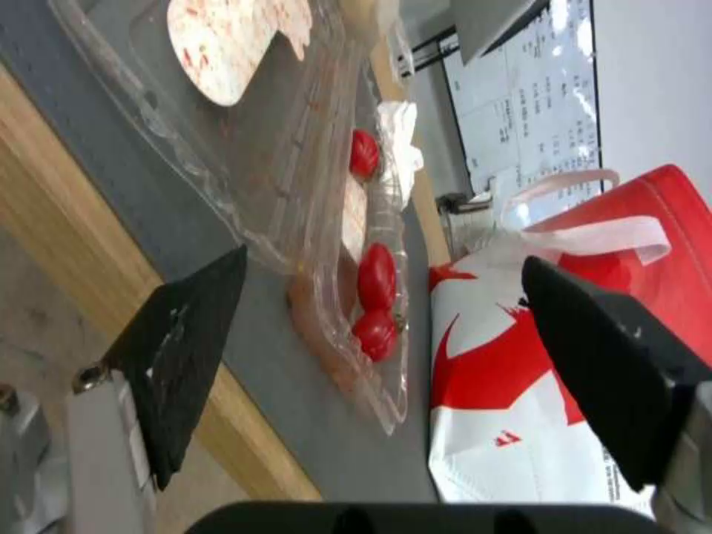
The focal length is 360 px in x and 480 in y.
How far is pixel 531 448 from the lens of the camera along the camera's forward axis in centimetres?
30.9

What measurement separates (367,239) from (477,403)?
6.78 inches

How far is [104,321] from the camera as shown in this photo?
0.350 feet

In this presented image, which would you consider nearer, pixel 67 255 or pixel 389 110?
pixel 67 255

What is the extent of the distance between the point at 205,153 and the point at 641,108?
3.149 m

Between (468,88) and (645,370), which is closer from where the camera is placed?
(645,370)

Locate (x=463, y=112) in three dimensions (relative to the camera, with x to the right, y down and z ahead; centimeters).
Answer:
(87.5, -94.2, 288.6)

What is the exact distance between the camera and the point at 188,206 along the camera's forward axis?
12.4 centimetres

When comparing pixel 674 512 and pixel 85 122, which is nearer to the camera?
pixel 674 512

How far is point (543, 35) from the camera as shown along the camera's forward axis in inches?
94.68

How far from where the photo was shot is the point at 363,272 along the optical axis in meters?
0.220

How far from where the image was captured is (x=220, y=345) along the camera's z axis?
0.347ft

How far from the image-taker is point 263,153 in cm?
17.2

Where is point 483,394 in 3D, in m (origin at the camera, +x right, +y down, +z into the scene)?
(0.120, 0.088, 0.335)

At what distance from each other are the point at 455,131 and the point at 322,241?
3.264 m

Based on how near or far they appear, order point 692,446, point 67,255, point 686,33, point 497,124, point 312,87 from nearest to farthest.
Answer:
point 692,446, point 67,255, point 312,87, point 686,33, point 497,124

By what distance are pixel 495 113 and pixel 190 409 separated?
3172 mm

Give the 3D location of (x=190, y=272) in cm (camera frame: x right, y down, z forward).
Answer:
(-5.6, 0.1, 12.1)

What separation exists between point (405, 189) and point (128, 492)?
36.6cm

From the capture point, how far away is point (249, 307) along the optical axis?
14.4cm

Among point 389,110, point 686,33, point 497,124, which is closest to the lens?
point 389,110

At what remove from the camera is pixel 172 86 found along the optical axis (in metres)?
0.127

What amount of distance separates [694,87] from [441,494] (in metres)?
3.088
